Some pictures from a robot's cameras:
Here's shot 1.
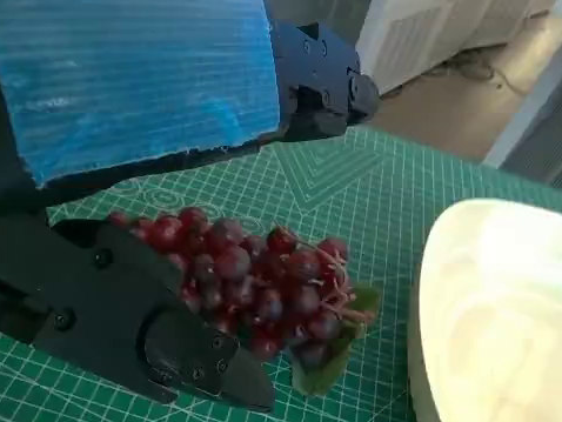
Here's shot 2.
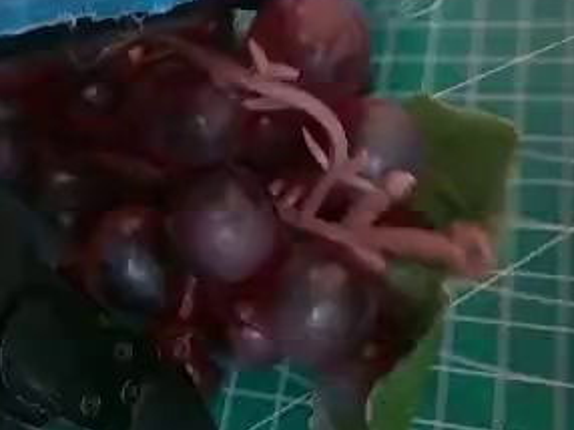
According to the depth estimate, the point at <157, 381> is 0.106 meters from the camera.
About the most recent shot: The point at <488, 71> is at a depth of 0.169 meters.
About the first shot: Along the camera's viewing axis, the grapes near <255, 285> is 0.239 meters out.
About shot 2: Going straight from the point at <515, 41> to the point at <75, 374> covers 0.120 meters.
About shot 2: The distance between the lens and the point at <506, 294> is 0.145 meters.
